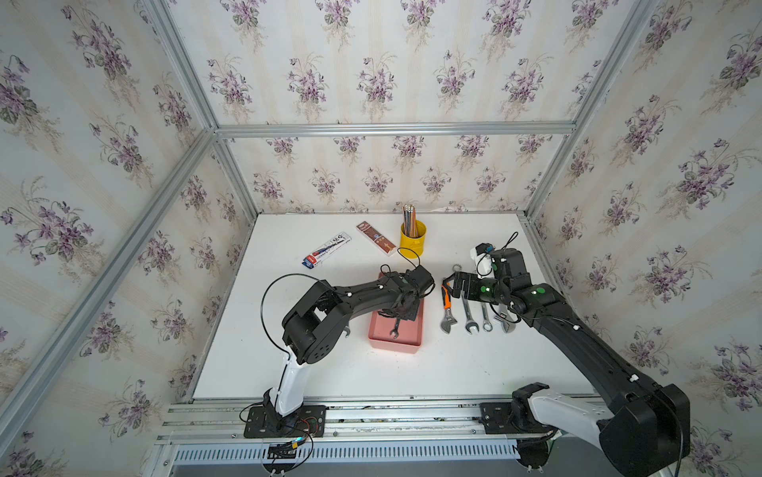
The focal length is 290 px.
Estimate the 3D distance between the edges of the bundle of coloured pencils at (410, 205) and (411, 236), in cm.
11.6
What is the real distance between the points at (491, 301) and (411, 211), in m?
0.43
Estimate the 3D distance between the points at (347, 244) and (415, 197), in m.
0.35
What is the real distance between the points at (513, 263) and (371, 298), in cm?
30.8
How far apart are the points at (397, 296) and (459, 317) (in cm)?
37.7
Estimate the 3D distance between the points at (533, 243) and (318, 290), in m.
0.96
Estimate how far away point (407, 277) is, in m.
0.77
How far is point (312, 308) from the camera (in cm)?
52.5
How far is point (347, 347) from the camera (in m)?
0.90
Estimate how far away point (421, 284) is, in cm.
76.7
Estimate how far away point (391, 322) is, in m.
0.92
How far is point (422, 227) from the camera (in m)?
1.05
